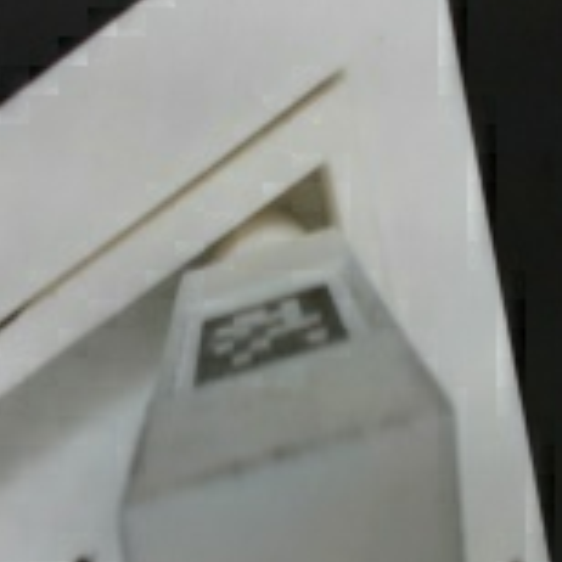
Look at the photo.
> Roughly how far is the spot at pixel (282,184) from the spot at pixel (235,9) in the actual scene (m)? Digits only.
0.021
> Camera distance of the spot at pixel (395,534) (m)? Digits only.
0.051
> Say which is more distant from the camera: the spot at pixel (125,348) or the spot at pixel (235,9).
spot at pixel (125,348)
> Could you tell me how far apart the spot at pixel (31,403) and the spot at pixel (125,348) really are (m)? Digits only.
0.025
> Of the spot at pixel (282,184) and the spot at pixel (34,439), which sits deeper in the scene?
spot at pixel (34,439)
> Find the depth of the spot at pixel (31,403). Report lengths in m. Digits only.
0.141
